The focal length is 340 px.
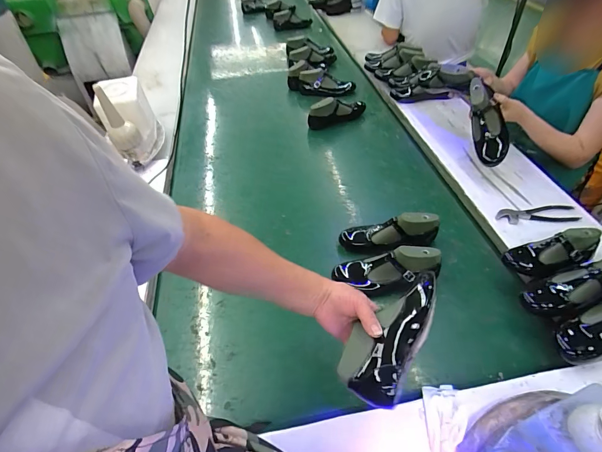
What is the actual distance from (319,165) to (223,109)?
1.882ft

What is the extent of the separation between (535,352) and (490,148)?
0.500 m

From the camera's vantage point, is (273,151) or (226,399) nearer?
(226,399)

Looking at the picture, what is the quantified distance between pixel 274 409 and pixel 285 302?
0.247 meters

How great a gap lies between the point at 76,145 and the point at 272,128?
45.84 inches

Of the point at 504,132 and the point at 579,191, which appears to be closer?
the point at 504,132

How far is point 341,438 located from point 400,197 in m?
0.655

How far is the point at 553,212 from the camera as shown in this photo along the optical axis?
2.791ft

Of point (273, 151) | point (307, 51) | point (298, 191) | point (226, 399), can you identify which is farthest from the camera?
point (307, 51)

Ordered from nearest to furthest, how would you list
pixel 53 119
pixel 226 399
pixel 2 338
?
pixel 2 338 → pixel 53 119 → pixel 226 399

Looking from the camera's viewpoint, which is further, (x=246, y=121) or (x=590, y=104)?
(x=246, y=121)

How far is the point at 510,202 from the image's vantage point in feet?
2.919

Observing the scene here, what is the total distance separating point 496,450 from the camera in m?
0.495

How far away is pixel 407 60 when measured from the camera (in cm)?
139.1

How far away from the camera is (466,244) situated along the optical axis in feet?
2.874

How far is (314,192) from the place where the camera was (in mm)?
1048

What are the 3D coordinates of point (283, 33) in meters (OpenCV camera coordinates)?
(-0.118, -1.313, 2.287)

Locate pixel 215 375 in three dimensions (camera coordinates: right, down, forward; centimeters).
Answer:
(-17.1, 29.8, 67.0)

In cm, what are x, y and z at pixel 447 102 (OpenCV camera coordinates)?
(54.8, -46.0, 125.2)

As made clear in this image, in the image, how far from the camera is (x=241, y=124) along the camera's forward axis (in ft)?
4.446

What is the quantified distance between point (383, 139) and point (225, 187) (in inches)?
22.81

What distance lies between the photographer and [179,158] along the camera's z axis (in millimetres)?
1223

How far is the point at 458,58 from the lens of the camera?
5.808ft
